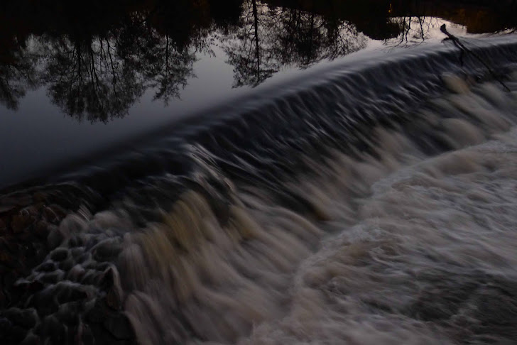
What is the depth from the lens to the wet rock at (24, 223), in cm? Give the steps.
Edges: (11, 220), (34, 220)
Real size parallel to the image plane ≈ 15.4 cm
Apparent size = 34 - 11 = 23 px
Focal length ≈ 520 px
Distance = focal length * real size / apparent size = 520 * 15.4 / 23 = 348.2 cm
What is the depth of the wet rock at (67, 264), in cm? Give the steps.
Edges: (61, 268), (74, 261)
Real size parallel to the image plane ≈ 10.1 cm
Apparent size = sqrt((74 - 61)^2 + (268 - 261)^2) = 15 px
Distance = focal length * real size / apparent size = 520 * 10.1 / 15 = 350.1 cm
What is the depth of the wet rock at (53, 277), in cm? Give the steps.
Edges: (39, 279), (64, 272)
Real size parallel to the image plane ≈ 16.8 cm
Apparent size = sqrt((64 - 39)^2 + (279 - 272)^2) = 26 px
Distance = focal length * real size / apparent size = 520 * 16.8 / 26 = 336.0 cm
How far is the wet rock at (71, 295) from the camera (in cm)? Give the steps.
Edges: (57, 298), (87, 293)
Real size parallel to the image plane ≈ 19.2 cm
Apparent size = sqrt((87 - 57)^2 + (298 - 293)^2) = 30 px
Distance = focal length * real size / apparent size = 520 * 19.2 / 30 = 332.8 cm
